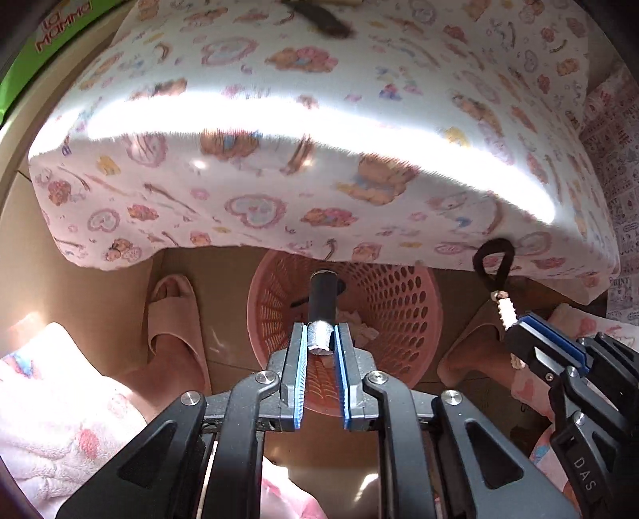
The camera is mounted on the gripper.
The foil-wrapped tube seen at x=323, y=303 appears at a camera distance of 132 mm.
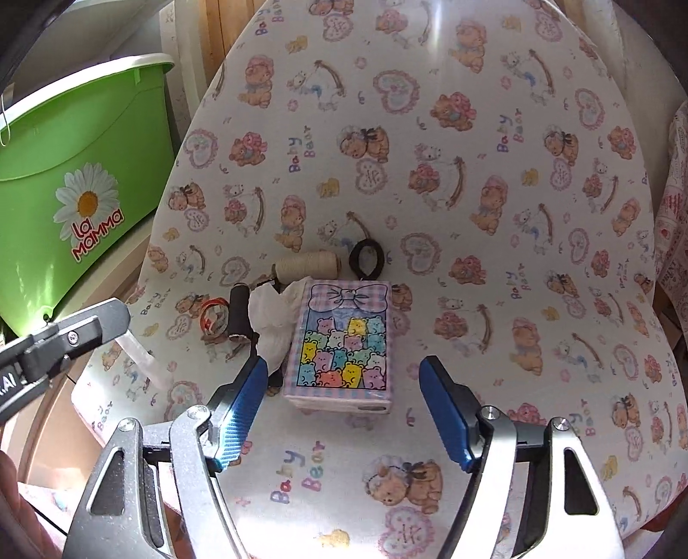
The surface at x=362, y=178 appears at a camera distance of 193 mm.
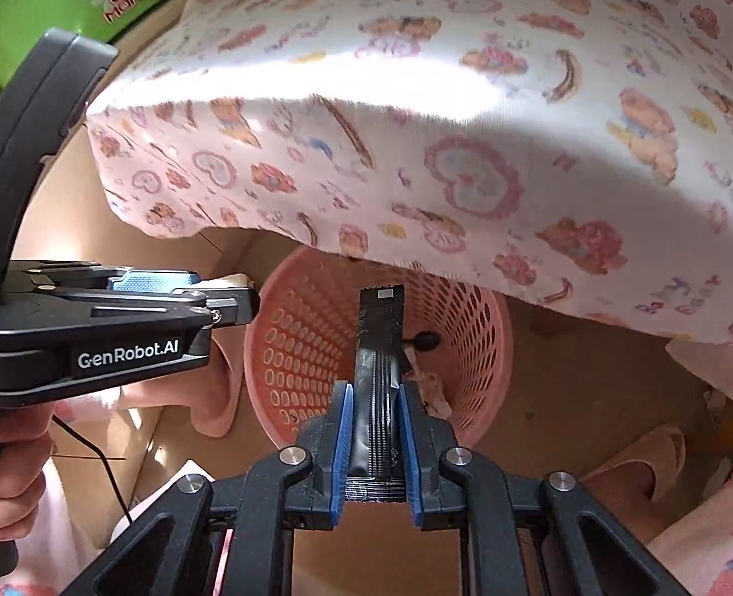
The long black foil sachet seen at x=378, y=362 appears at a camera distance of 136 mm.
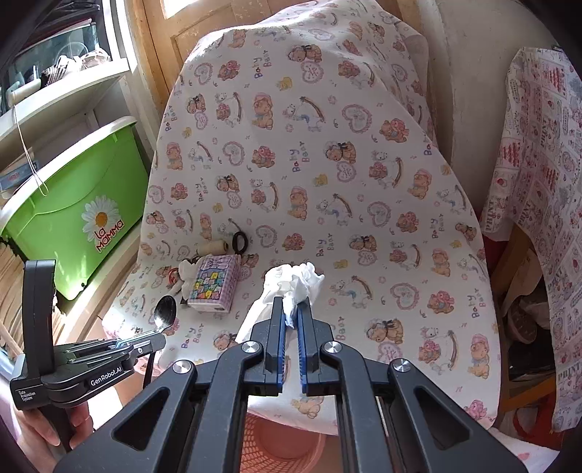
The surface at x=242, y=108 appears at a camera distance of 240 mm.
